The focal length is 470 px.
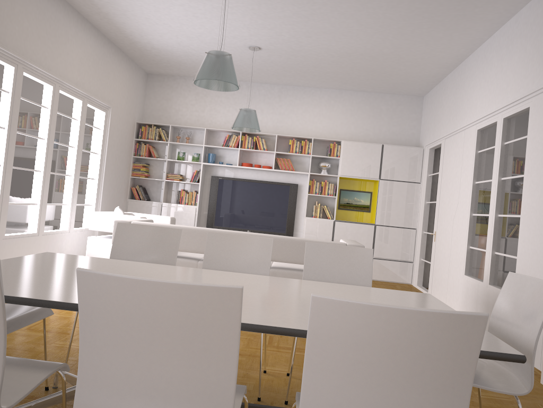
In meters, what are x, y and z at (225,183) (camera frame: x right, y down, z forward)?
(-0.87, -0.21, 8.93)

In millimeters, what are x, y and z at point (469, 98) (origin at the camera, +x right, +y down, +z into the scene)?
(2683, -1293, 6369)

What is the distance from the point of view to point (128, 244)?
132 inches

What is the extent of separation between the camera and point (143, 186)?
9.10m

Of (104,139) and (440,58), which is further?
(104,139)

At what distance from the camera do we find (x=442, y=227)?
7.00 meters

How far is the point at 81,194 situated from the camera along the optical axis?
7.05 m

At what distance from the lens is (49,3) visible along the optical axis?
18.5ft

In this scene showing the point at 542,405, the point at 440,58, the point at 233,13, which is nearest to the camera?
the point at 542,405

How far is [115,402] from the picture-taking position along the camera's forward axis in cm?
135

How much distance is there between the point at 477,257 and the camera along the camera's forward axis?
5671mm

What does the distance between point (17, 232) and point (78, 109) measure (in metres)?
2.03

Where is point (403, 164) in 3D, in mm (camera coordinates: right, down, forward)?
(2391, -538, 8530)

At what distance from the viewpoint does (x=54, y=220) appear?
6.36m

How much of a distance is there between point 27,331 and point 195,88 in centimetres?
637

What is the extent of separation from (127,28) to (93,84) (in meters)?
0.97

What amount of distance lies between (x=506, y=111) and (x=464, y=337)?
4581 millimetres

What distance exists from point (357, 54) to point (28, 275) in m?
5.85

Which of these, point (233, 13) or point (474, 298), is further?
point (233, 13)

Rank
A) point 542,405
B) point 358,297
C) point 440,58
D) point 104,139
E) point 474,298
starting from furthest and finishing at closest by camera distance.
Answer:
point 104,139, point 440,58, point 474,298, point 542,405, point 358,297

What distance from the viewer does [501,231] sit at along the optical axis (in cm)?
507

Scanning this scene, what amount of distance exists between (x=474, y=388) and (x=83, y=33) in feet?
20.7

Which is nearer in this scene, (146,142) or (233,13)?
(233,13)
